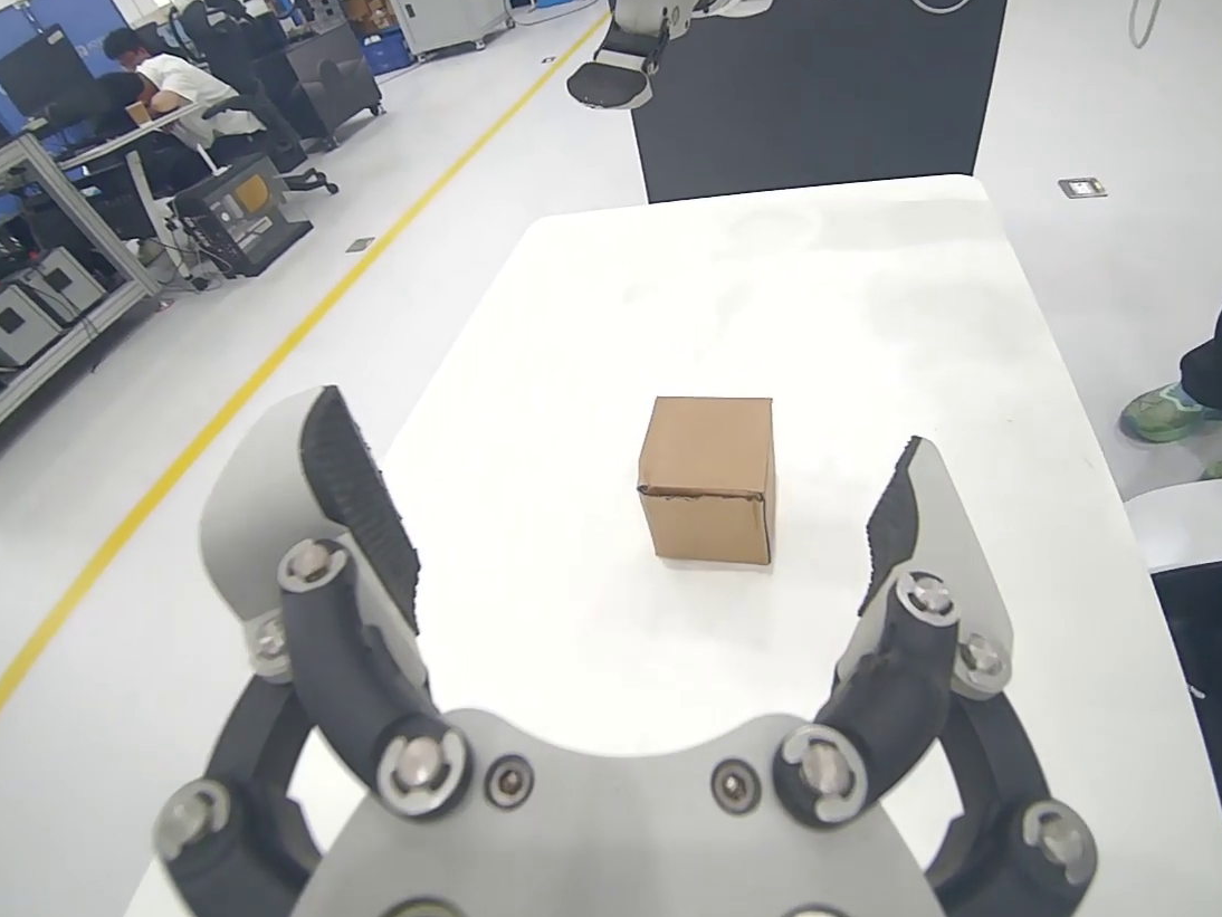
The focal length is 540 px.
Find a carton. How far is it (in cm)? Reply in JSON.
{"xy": [709, 490], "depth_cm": 32.2}
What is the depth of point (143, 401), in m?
2.050
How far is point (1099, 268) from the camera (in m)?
1.416
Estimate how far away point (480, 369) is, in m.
0.591
